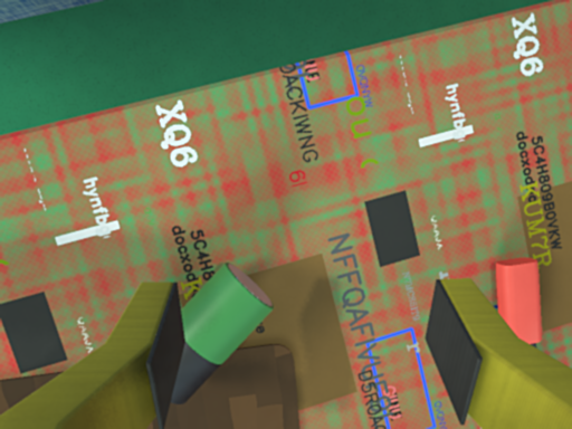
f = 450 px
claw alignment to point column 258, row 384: Left 0.6 in / down 3.1 in.
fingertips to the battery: 2.3 in.
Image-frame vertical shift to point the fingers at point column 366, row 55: Up.
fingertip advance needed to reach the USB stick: 2.5 in.
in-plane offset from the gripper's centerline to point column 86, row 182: Left 3.2 in / up 0.2 in.
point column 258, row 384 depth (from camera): 7.6 in.
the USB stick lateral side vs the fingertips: Right.
